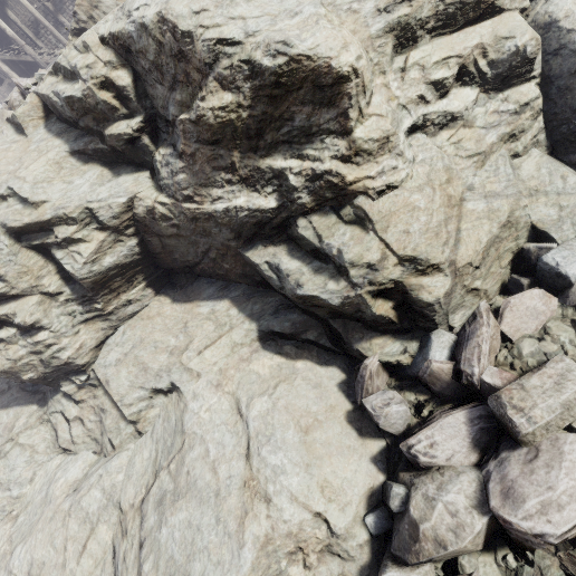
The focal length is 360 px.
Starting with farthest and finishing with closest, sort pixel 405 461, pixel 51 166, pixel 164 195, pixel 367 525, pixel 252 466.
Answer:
pixel 51 166 > pixel 164 195 > pixel 252 466 > pixel 405 461 > pixel 367 525

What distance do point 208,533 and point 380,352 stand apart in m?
3.46

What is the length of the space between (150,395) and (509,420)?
6.31 metres

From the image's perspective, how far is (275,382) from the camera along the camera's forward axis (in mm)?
6223

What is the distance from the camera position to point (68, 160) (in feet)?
21.0

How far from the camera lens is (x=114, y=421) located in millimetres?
7692

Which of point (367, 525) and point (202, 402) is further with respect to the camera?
point (202, 402)

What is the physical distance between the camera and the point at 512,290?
17.2 ft

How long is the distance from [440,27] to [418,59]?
0.61 metres

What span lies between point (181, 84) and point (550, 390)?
19.4ft

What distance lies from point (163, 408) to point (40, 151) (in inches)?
205

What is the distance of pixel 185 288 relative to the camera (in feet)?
25.2

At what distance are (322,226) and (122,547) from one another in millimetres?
6461

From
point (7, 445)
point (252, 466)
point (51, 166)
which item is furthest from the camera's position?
point (7, 445)

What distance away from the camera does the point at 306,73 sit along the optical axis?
13.4 ft

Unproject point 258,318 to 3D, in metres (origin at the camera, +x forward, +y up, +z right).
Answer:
(6.90, -0.59, -0.56)

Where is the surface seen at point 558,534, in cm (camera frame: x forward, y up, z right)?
(317, -224, 246)

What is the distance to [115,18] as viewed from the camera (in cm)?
518

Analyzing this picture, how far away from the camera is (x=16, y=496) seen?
8.72m

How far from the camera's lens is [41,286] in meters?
6.92

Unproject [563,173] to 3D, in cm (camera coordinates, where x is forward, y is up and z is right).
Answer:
(526, 175, 421)

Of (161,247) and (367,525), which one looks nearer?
(367,525)

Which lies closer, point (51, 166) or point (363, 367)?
point (363, 367)
